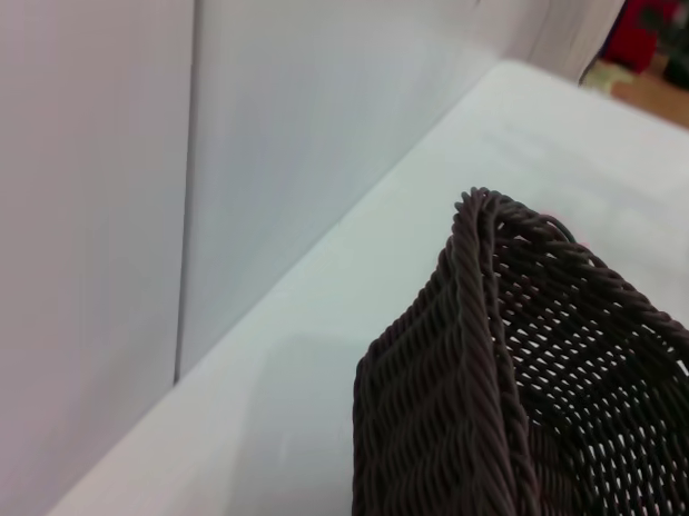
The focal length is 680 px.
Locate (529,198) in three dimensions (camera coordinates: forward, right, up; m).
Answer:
(0.616, 0.166, 0.054)

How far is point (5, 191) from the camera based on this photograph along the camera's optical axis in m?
0.21

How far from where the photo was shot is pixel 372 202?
0.56 m

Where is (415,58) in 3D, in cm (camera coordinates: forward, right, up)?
(51.3, 5.3, 15.0)

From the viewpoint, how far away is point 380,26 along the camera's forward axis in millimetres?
415

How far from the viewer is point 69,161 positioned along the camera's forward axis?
225 millimetres

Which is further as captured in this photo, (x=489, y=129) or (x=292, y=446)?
(x=489, y=129)

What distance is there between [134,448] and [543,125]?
543 millimetres

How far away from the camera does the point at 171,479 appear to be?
35.2 centimetres

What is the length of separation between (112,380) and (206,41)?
0.547 ft

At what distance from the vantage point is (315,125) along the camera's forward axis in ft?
1.31

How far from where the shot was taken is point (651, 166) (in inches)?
27.69

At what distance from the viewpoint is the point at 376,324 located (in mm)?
463

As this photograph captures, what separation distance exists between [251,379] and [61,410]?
131 millimetres

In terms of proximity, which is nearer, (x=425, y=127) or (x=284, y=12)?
(x=284, y=12)

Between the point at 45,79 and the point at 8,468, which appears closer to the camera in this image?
the point at 45,79

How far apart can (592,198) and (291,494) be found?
420mm

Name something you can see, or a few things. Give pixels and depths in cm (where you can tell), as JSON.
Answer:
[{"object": "basket", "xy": [489, 370]}, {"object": "table", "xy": [354, 273], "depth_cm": 49.8}]
